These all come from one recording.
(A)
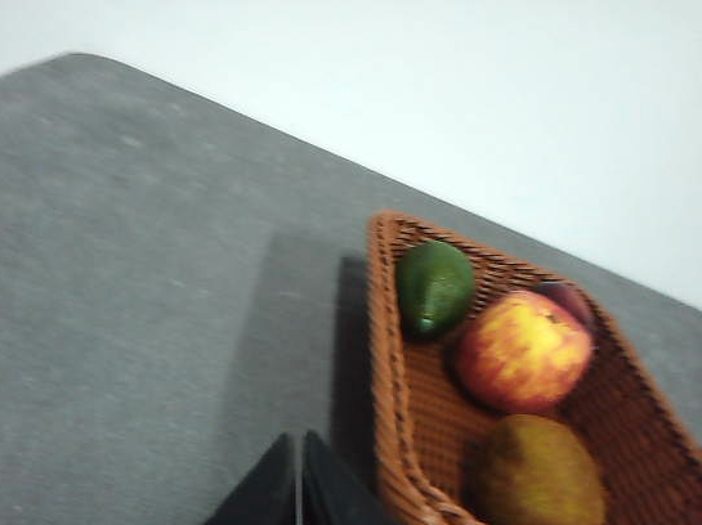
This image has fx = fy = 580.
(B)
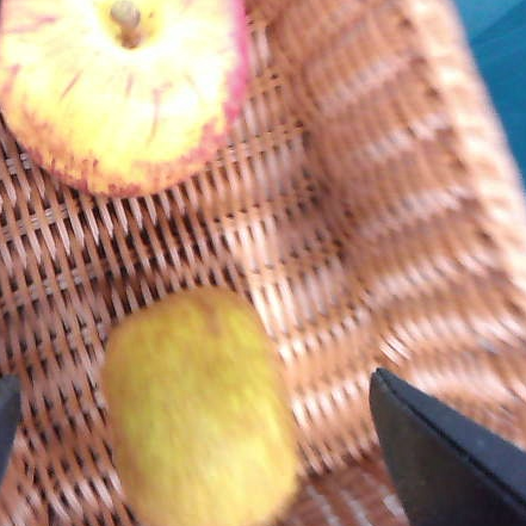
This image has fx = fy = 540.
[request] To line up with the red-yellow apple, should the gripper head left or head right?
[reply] left
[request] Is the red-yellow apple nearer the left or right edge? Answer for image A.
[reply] right
